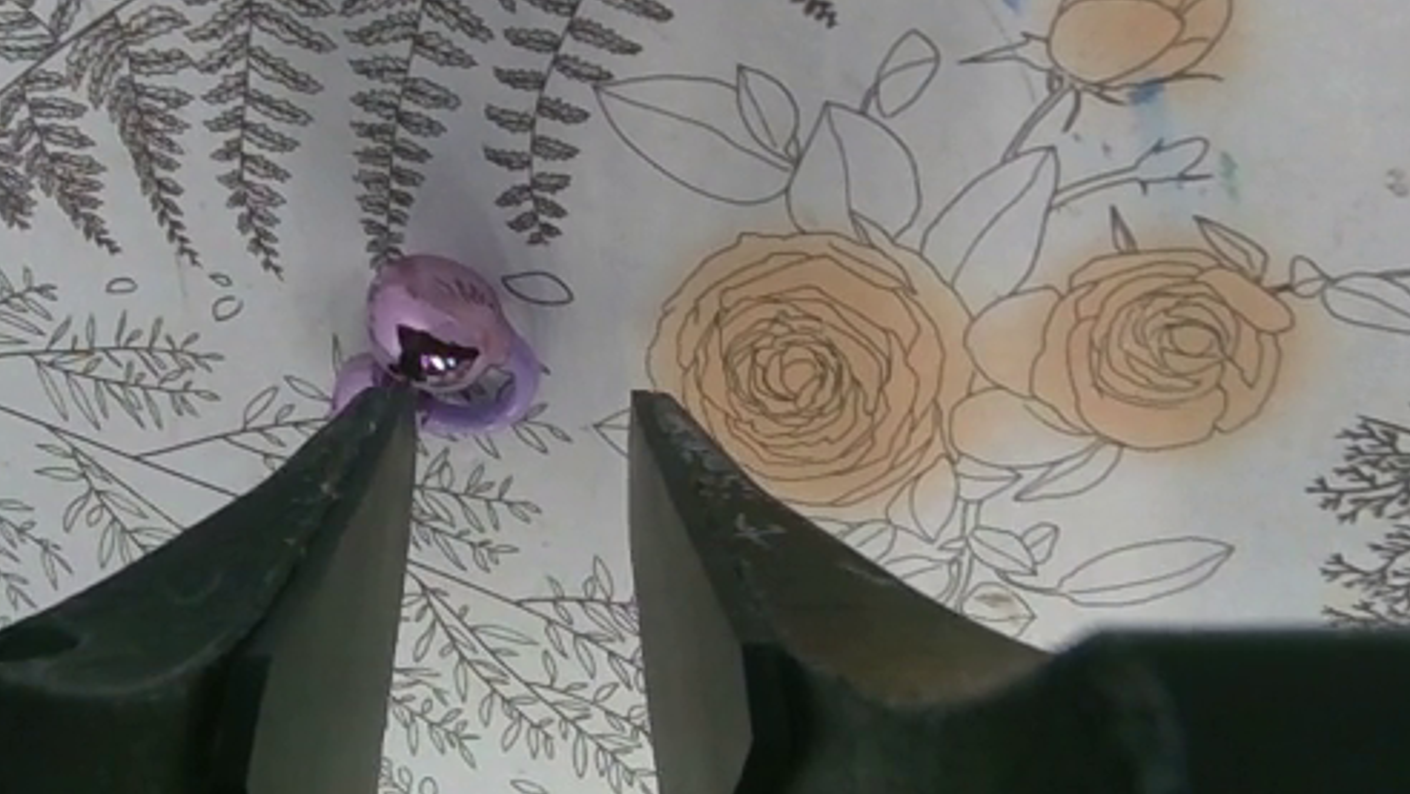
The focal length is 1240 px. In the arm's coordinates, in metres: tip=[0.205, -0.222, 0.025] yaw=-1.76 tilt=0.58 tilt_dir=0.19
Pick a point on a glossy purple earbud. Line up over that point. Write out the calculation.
Glossy purple earbud: at (448, 348)
Spot straight below the gripper: (539, 374)
Error right in the picture ~ -0.009 m
Error up in the picture ~ 0.008 m
Picture right, in the arm's axes = (cos(yaw), sin(yaw)) = (cos(-1.76), sin(-1.76)) = (-0.188, -0.982)
Picture up, in the arm's axes = (-sin(yaw), cos(yaw)) = (0.982, -0.188)
Move = error right * picture right + error up * picture up = -0.009 * (-0.188, -0.982) + 0.008 * (0.982, -0.188) = (0.010, 0.007) m
Goal = tip + move = (0.205, -0.222) + (0.010, 0.007) = (0.215, -0.215) m
Distance to move = sqrt(0.010**2 + 0.007**2) = 0.012 m
Already lined up (within 0.02 m)? 0.012 < 0.02, so yes
